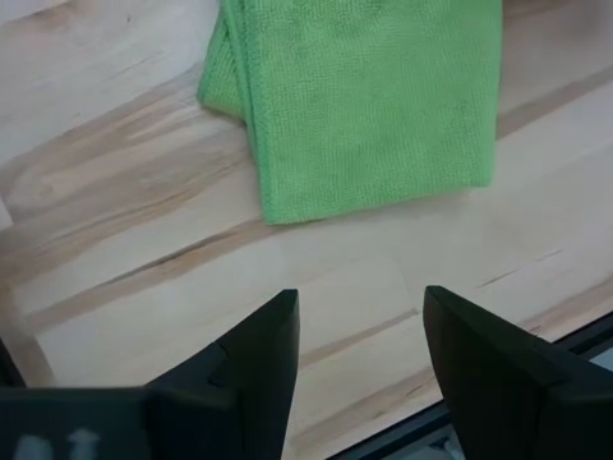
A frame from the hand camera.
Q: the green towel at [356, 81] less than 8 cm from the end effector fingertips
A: No
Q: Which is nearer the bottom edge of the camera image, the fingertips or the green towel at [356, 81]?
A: The fingertips
